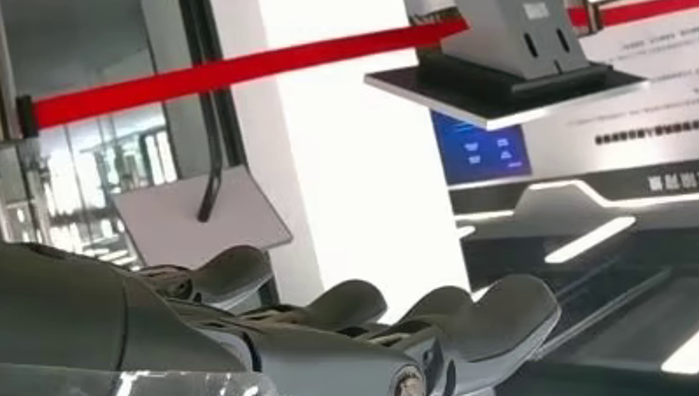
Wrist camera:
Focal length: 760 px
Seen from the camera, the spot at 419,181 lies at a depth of 350 centimetres.
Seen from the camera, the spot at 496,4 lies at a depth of 127 centimetres.
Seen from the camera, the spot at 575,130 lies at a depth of 650 centimetres.
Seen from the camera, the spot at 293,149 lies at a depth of 309 centimetres.
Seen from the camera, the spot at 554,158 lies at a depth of 669 centimetres.
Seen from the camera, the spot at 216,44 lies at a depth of 345 centimetres.
